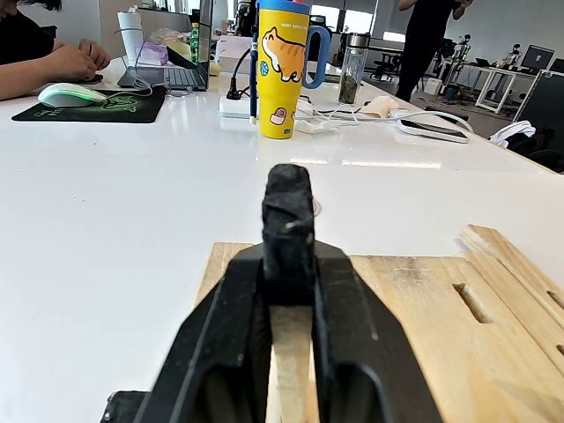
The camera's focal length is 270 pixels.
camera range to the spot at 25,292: 192 mm
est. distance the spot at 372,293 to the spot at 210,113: 664 mm
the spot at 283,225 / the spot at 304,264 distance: 12 mm
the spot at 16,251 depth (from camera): 222 mm
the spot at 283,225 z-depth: 65 mm
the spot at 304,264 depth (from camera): 67 mm
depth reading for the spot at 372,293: 66 mm
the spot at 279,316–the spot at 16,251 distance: 269 mm
